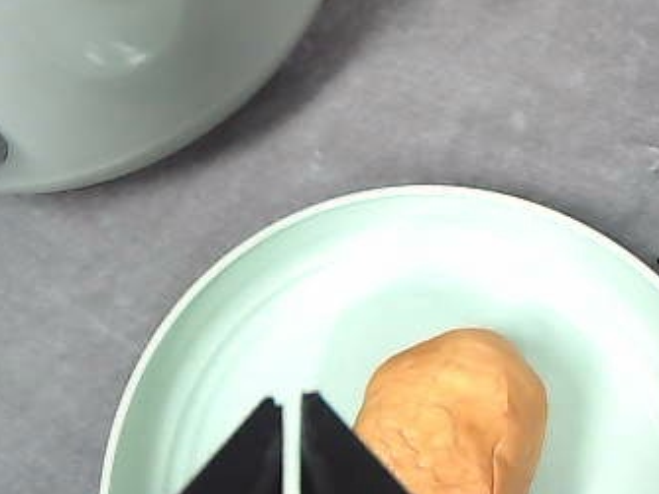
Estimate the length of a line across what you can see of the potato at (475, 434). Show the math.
Real span ≈ 5.1 cm
Edge pixels: (396, 355), (528, 487)
Apparent span = √((528 - 396)² + (487 - 355)²) = 187 px
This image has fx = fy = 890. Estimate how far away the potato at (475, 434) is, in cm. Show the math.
Depth = focal length · real span / apparent span = 890 · 5.1 / 187 = 24.3 cm
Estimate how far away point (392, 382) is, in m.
0.254
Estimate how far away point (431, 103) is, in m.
0.350
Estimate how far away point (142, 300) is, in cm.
34.4
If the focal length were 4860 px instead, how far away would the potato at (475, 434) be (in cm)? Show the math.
Depth = focal length · real span / apparent span = 4860 · 5.1 / 187 = 132.5 cm
